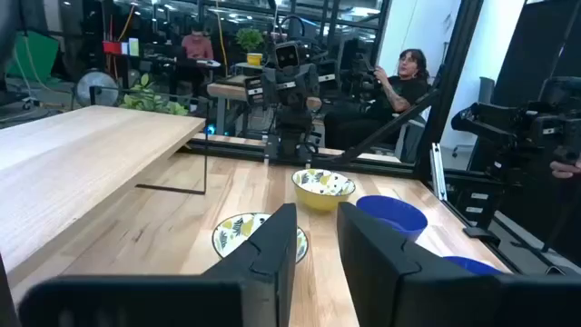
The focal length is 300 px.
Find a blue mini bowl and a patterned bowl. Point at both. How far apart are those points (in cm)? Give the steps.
Blue mini bowl: pixel (386, 208), depth ≈ 55.9 cm
Patterned bowl: pixel (234, 230), depth ≈ 40.1 cm
Difference across the image ≈ 25.7 cm
Depth difference = 55.9 - 40.1 = 15.8 cm
Straight-line distance = sqrt(difference across the image^2 + depth difference^2) = sqrt(25.7^2 + 15.8^2) = 30.2 cm
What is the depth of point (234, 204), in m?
0.561
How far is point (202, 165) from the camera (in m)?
0.717
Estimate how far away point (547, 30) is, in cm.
218.5
